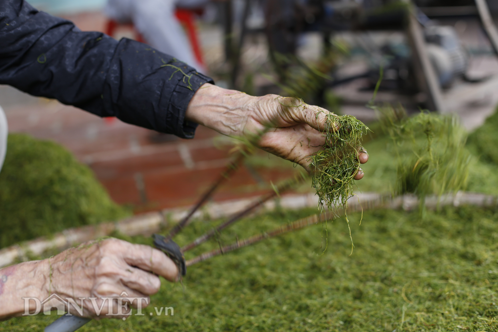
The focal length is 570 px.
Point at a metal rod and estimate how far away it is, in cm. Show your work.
Location: (258, 238)
Opposite edges: (185, 263), (328, 214)
Span in pixels = √((328 − 185)² + (263 − 214)²) = 151 px
True span ≈ 18.5 cm
Distance from the camera = focal length × true span ÷ span in pixels = 570 × 18.5 ÷ 151 = 69.8 cm
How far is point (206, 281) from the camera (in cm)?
87.6
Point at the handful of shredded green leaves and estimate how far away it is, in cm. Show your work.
Location: (337, 161)
Opposite edges: (329, 209), (347, 115)
Span in pixels = √((347 − 329)² + (209 − 115)²) = 96 px
True span ≈ 10.2 cm
Distance from the camera = focal length × true span ÷ span in pixels = 570 × 10.2 ÷ 96 = 60.6 cm
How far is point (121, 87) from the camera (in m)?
0.71
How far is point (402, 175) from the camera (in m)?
0.71
